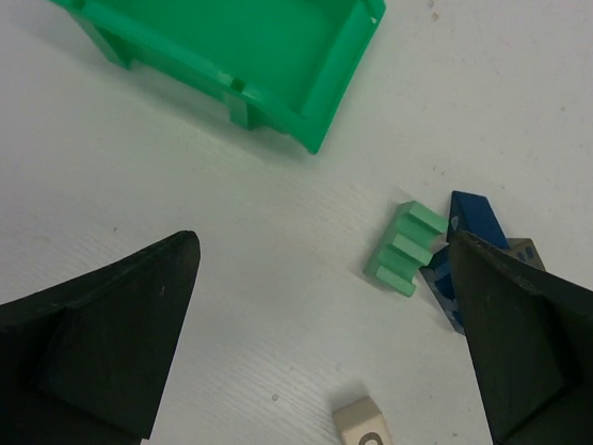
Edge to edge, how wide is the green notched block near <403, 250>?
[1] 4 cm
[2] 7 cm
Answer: 1
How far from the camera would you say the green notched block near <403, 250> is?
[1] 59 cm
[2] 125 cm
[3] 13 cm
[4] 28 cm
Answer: 4
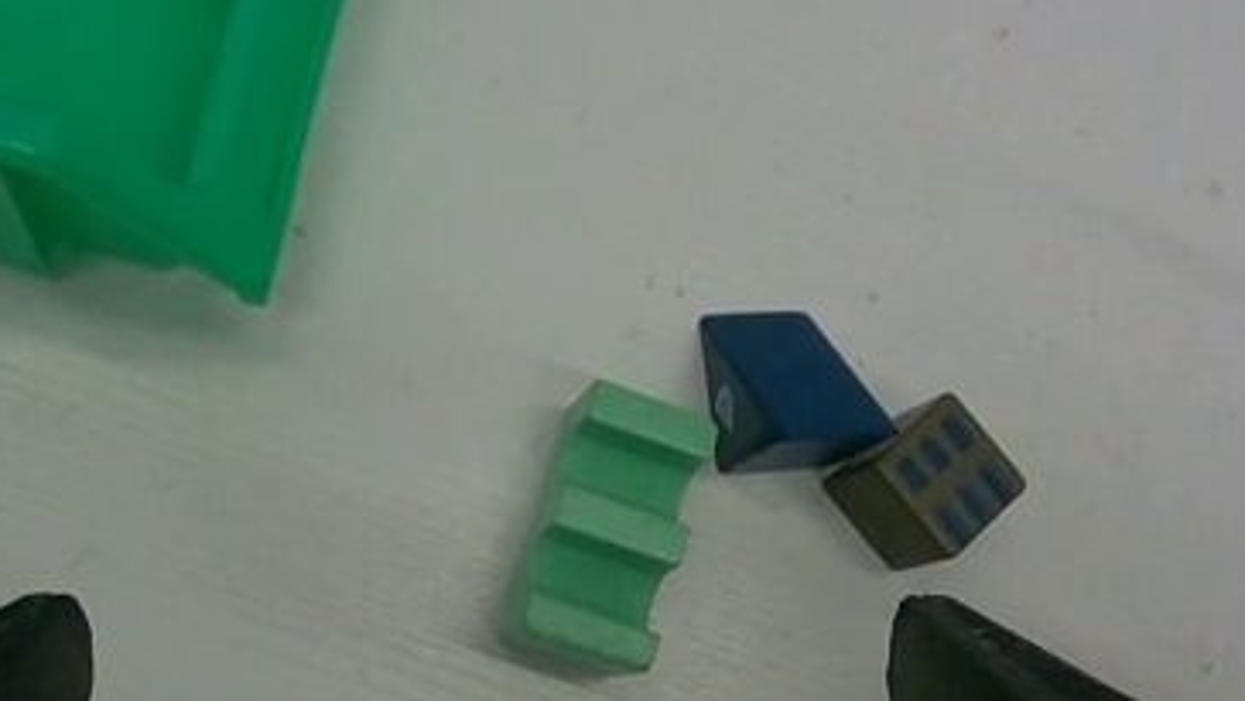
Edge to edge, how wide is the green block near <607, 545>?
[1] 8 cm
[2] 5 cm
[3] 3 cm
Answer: 3
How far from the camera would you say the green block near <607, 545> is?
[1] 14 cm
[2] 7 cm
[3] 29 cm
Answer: 3
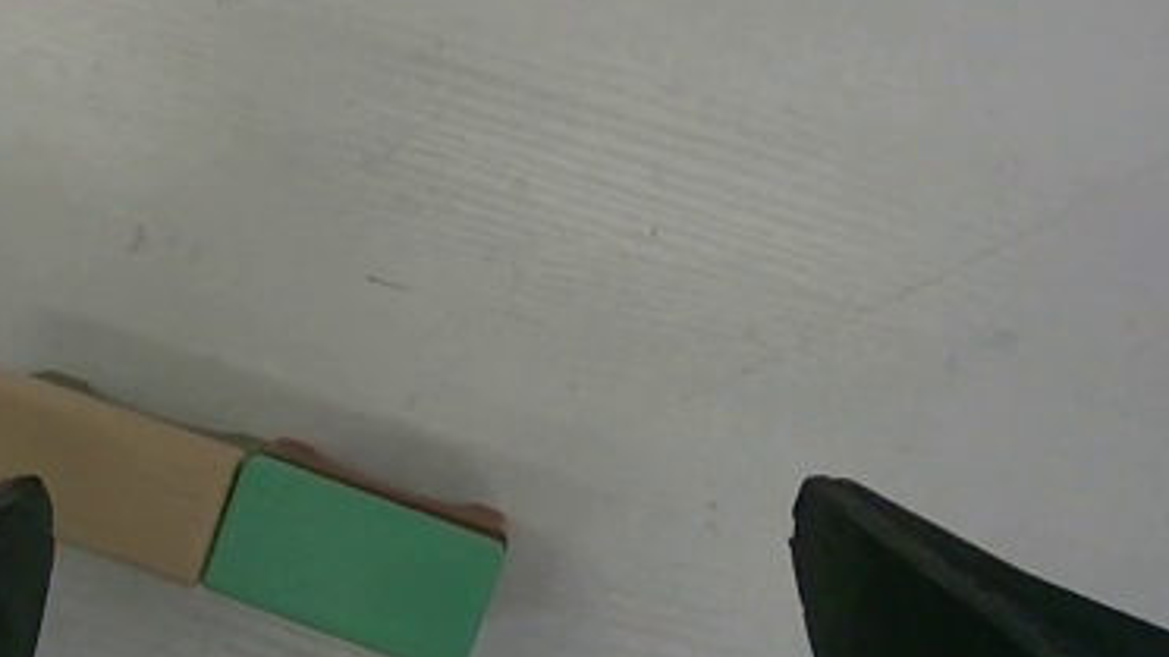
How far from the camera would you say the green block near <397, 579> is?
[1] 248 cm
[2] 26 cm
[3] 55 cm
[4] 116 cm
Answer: 2
